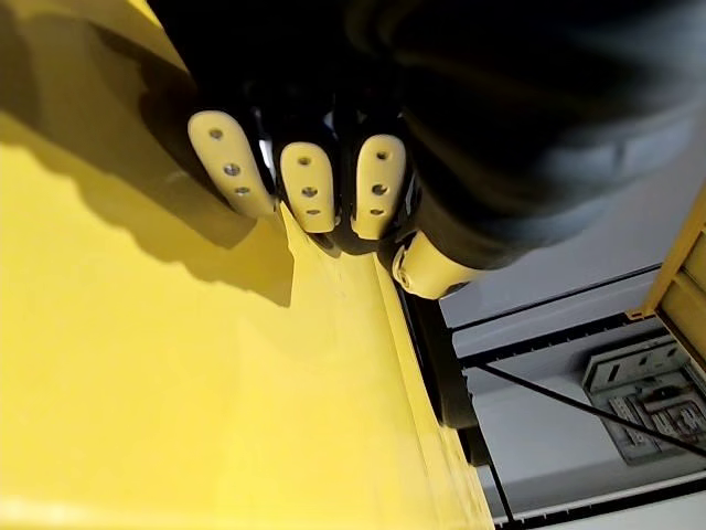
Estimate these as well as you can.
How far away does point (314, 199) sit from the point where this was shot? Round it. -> Around 10 cm.
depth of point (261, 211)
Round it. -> Around 10 cm.
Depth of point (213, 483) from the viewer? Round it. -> Around 6 cm.
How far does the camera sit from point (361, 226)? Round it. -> Around 10 cm.
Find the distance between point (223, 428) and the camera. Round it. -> Around 7 cm.
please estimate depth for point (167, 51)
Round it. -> Around 10 cm.
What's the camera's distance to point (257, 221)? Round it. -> Around 11 cm.
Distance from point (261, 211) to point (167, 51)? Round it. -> Around 5 cm.
